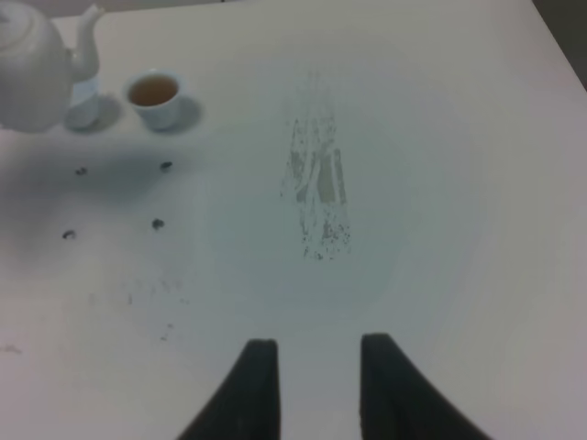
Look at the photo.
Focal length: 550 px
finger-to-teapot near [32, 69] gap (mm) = 340
